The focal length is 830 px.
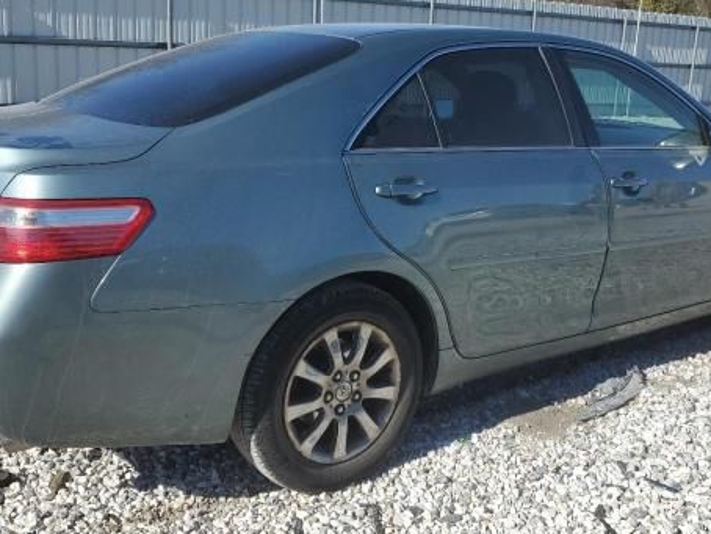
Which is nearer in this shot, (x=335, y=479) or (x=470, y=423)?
(x=335, y=479)

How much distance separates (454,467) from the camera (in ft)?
10.5

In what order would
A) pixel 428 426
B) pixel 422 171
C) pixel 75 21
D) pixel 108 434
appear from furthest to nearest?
pixel 75 21, pixel 428 426, pixel 422 171, pixel 108 434

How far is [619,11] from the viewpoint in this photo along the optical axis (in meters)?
19.2

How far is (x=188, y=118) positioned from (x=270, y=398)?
3.06 ft

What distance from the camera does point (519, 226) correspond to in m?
3.20

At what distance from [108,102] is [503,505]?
78.5 inches

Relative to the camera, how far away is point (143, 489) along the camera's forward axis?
9.66ft

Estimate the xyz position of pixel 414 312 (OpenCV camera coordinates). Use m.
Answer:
(0.22, 0.17, 3.08)

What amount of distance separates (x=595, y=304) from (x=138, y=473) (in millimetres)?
1997

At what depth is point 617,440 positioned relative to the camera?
3.44 metres

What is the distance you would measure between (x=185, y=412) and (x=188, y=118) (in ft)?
3.00

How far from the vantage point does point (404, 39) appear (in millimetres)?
3149

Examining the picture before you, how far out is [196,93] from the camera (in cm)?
280

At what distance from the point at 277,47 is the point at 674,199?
6.41 feet

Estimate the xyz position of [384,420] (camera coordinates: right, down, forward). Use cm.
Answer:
(11, 56, 306)

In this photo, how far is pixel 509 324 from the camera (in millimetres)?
3306

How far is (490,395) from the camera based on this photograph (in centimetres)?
384

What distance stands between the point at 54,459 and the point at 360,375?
1.18 meters

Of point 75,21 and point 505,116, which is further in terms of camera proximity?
point 75,21

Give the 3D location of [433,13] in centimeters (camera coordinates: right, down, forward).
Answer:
(151, -494, 1608)

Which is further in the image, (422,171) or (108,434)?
(422,171)

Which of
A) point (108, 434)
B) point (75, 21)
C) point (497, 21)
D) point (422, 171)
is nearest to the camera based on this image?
point (108, 434)
